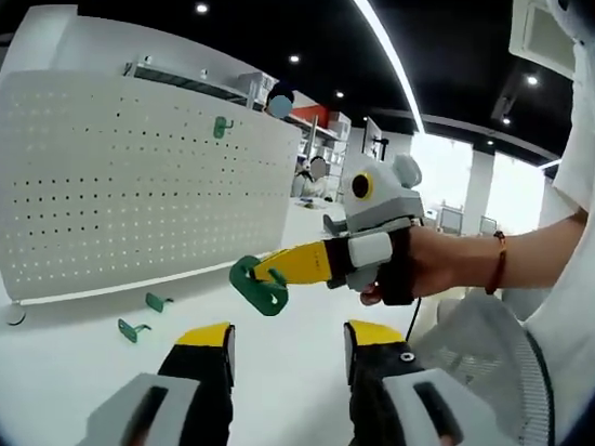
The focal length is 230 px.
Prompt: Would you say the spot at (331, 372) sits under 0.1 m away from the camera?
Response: Nope

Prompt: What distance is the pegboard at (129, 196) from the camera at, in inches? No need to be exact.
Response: 12 in

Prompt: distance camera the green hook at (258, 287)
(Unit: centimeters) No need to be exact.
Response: 14 cm

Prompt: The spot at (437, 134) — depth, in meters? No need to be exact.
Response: 4.60 m

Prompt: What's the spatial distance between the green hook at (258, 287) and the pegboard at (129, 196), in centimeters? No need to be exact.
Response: 31 cm

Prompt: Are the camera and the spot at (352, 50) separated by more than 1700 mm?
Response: Yep

